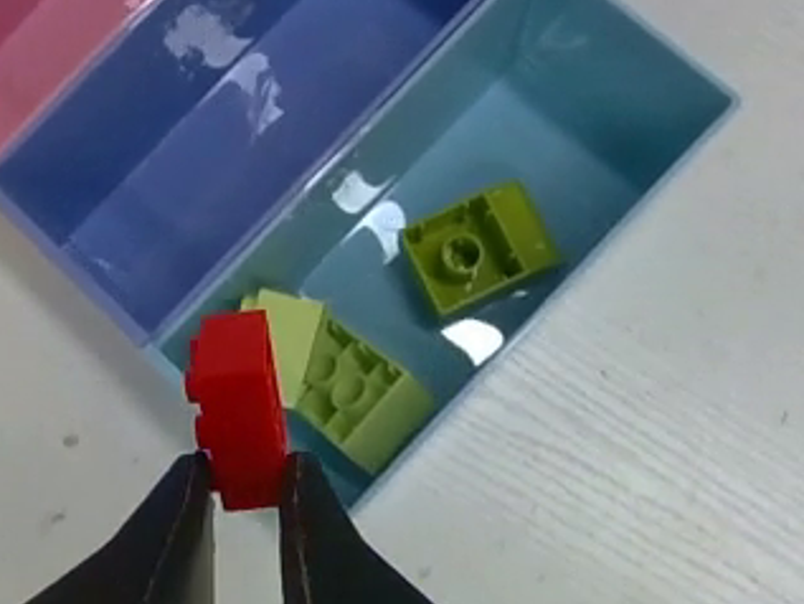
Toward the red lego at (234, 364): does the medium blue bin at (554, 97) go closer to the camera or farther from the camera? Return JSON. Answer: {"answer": "closer"}
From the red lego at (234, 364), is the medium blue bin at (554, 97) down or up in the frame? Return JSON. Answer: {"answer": "up"}
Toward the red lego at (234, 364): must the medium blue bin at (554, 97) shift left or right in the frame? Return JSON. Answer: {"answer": "left"}
